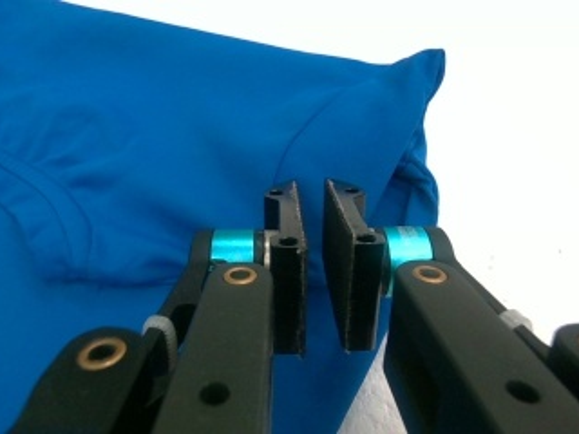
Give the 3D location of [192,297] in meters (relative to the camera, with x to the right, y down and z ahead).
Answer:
(-0.018, 0.015, 0.073)

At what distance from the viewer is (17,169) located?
17.2 centimetres

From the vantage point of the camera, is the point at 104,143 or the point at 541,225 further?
the point at 104,143

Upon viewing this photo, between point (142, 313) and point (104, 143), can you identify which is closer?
point (142, 313)

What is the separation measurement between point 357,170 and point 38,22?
0.203 m

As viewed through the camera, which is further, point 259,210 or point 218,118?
point 218,118

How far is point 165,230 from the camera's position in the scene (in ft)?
0.466

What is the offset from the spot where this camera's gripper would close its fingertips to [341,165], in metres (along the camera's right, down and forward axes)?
(0.013, -0.023, 0.017)

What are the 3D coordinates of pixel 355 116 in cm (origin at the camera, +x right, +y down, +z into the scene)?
(2.3, -3.5, 13.8)

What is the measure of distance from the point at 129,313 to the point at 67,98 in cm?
12.6

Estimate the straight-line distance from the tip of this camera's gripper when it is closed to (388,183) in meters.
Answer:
0.036

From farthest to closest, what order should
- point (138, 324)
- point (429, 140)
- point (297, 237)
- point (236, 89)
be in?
1. point (236, 89)
2. point (429, 140)
3. point (138, 324)
4. point (297, 237)

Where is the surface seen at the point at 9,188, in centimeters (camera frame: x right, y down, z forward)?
(-12.3, -1.2, 16.6)

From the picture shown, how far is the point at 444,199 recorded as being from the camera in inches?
5.17

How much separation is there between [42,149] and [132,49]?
65 mm

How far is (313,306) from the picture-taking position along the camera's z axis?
108mm

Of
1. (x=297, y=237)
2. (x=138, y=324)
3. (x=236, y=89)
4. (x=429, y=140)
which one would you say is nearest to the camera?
(x=297, y=237)

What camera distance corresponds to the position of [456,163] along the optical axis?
0.471ft

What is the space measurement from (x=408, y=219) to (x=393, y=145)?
0.083ft

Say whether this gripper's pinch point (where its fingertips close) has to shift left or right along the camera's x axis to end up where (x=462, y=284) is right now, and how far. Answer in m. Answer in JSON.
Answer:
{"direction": "right", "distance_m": 0.027}

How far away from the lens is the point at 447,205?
13.2cm

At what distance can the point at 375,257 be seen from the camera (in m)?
0.083

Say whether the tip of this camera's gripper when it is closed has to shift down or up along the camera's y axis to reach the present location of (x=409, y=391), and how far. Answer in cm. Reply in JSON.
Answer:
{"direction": "down", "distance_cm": 2.3}

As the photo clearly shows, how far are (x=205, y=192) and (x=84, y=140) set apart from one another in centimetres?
7.4

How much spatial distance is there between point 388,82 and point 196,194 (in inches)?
3.18

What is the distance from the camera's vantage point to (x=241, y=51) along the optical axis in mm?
178

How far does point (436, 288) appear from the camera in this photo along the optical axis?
2.72 inches
